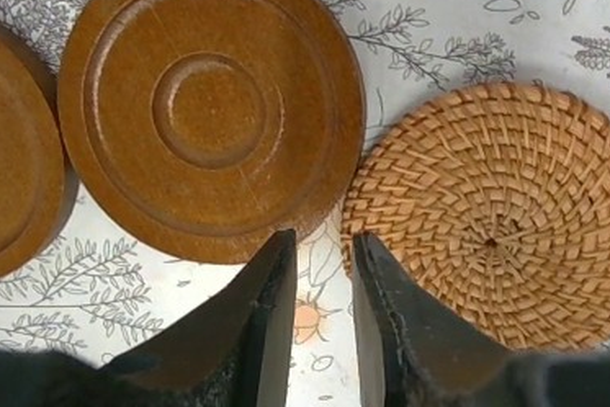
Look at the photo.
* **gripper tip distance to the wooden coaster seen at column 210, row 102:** 9.2 cm
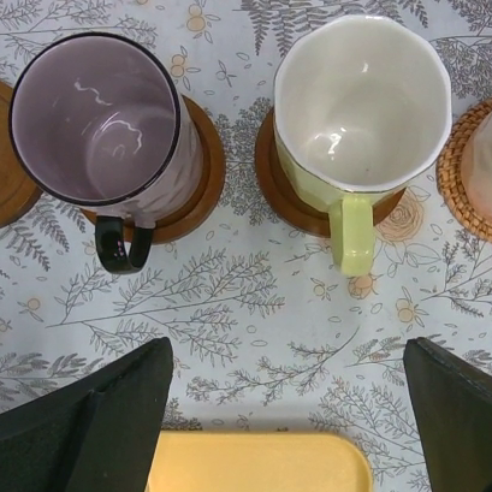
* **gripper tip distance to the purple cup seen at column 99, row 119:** 23.9 cm
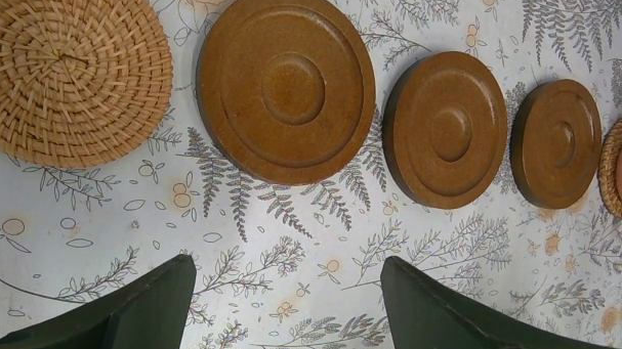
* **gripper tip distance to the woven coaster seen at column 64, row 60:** 13.8 cm
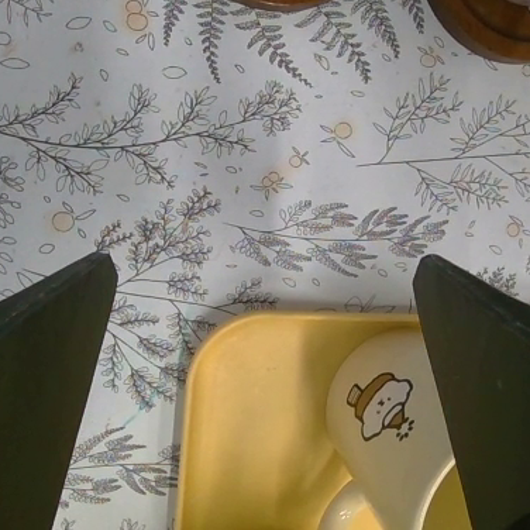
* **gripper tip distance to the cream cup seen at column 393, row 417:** 10.2 cm
